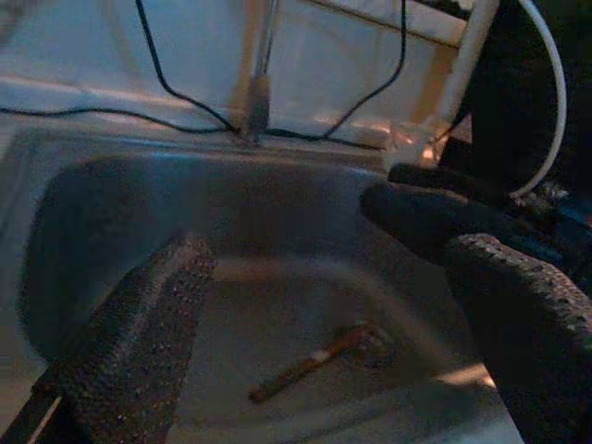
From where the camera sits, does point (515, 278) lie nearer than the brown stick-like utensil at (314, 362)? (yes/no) yes
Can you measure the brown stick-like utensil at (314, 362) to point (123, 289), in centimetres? The distance of the brown stick-like utensil at (314, 362) from point (123, 289) is about 40.9 cm.
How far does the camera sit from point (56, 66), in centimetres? Point (56, 66) lies at roughly 41.9 cm from the camera.
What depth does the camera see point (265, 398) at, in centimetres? From the lens, point (265, 398) is about 39.2 cm away.
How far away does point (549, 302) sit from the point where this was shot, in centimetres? Along the camera's viewing axis, point (549, 302) is 6.9 cm out.
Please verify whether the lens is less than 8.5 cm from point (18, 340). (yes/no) no
